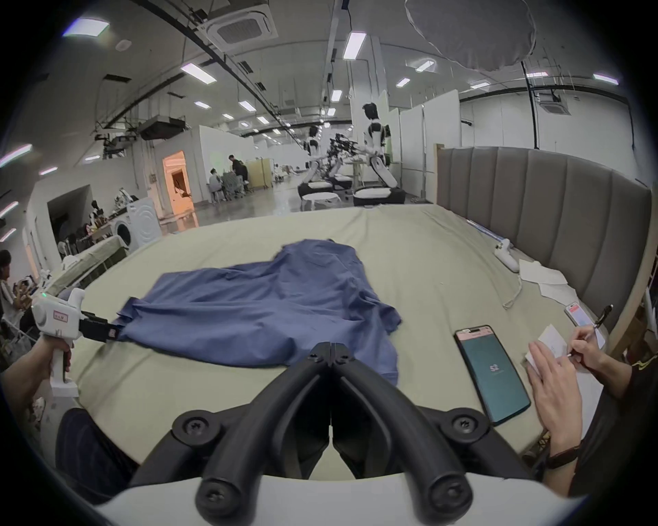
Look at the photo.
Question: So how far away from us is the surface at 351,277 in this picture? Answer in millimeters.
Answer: 394mm

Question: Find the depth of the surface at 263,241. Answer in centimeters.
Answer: 70.2cm

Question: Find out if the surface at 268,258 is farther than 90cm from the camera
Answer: no

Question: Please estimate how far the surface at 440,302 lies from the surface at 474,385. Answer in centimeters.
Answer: 17.7cm

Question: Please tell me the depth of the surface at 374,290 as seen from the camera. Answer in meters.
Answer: 0.387m

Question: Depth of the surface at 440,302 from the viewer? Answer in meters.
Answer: 0.329m

